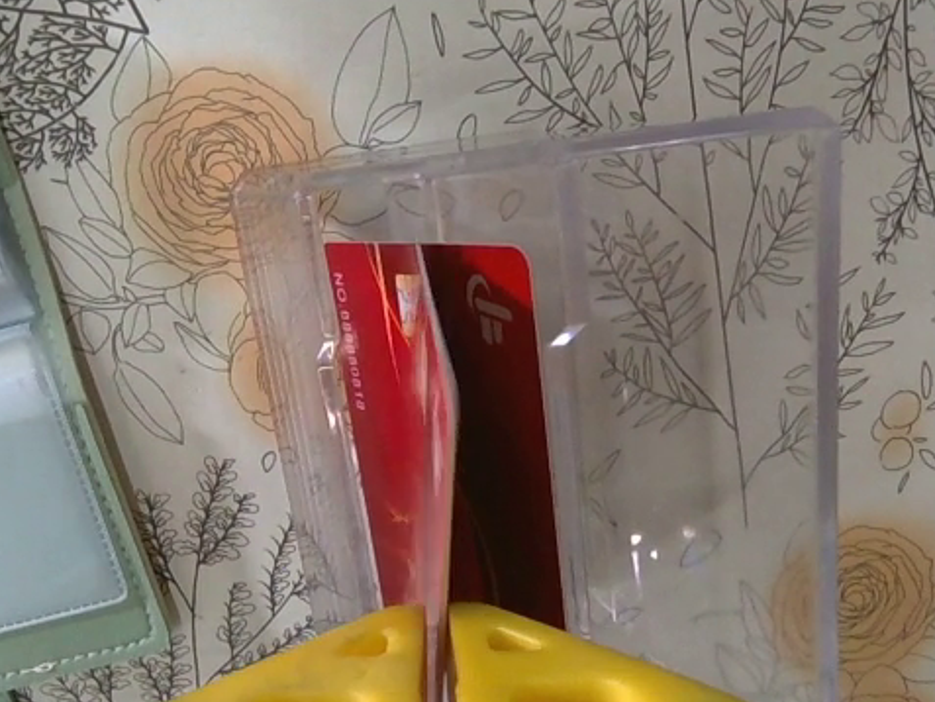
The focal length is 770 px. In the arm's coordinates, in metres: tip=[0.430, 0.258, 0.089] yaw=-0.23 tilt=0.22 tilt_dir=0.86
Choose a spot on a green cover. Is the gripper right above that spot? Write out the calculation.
Green cover: at (2, 661)
Going straight down, the gripper lands at: (399, 433)
Offset right in the picture ≈ -0.087 m
Offset up in the picture ≈ -0.045 m
Picture right, in the arm's axes = (cos(yaw), sin(yaw)) = (cos(-0.23), sin(-0.23)) = (0.974, -0.228)
Picture up, in the arm's axes = (-sin(yaw), cos(yaw)) = (0.228, 0.974)
Move = offset right · picture right + offset up · picture up = -0.087 · (0.974, -0.228) + (-0.045) · (0.228, 0.974) = (-0.095, -0.024) m
New position = tip + move = (0.430, 0.258) + (-0.095, -0.024) = (0.335, 0.234) m
Distance to move = √((-0.095)² + (-0.024)²) = 0.098 m
Lined up (within 0.02 m)? 0.098 ≥ 0.02, so no
